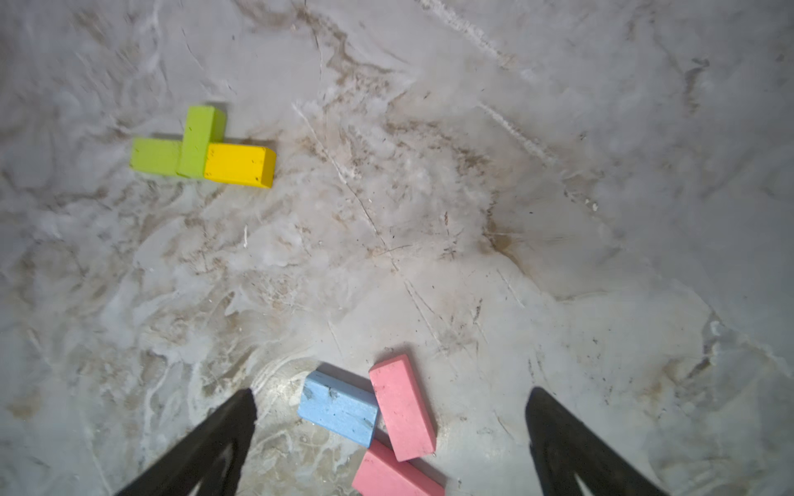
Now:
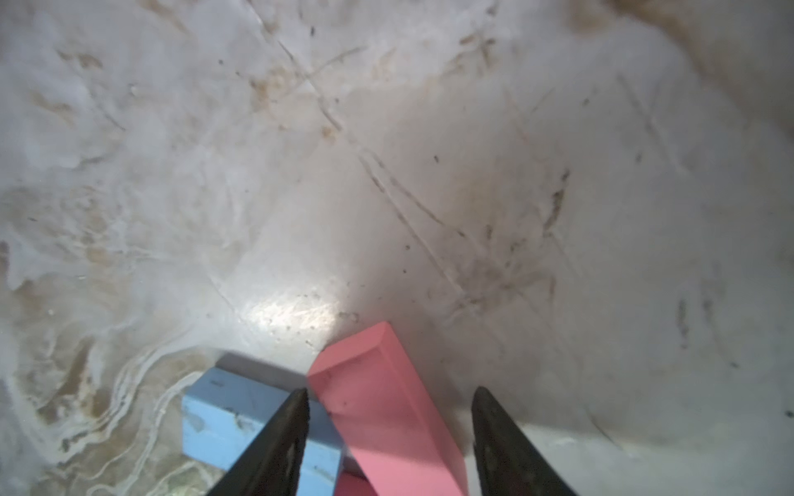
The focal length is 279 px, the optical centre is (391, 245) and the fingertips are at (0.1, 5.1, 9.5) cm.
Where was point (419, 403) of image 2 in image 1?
[418, 396]
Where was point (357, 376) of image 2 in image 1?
[390, 379]
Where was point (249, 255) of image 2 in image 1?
[349, 314]
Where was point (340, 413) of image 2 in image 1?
[380, 396]
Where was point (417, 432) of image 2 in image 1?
[414, 406]
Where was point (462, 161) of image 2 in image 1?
[442, 289]
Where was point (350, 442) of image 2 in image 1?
[383, 411]
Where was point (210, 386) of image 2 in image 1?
[316, 377]
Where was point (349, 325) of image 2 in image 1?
[388, 354]
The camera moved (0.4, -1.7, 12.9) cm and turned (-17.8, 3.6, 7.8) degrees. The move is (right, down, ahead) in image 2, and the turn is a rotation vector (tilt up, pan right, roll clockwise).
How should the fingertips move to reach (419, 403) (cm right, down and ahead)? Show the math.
Match in image 1: (418, 396)
Lens distortion: small, but non-square pixels can throw off triangulation
Estimated depth ≈ 8.8 cm
Right of the camera ≈ 0.9 cm
Down from the camera ≈ 4.7 cm
Offset = (right, down, depth) - fingertips = (0.9, 4.7, 8.8) - (0.1, 5.1, 9.5) = (0.8, -0.4, -0.7) cm
Would the fingertips close on that exact spot? yes
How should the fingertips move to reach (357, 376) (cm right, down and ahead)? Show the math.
Match in image 1: (390, 379)
Lens distortion: small, but non-square pixels can throw off triangulation
Estimated depth ≈ 8.4 cm
Right of the camera ≈ -1.0 cm
Down from the camera ≈ 3.7 cm
Offset = (right, down, depth) - fingertips = (-1.0, 3.7, 8.4) - (0.1, 5.1, 9.5) = (-1.1, -1.4, -1.1) cm
Would the fingertips close on that exact spot? maybe
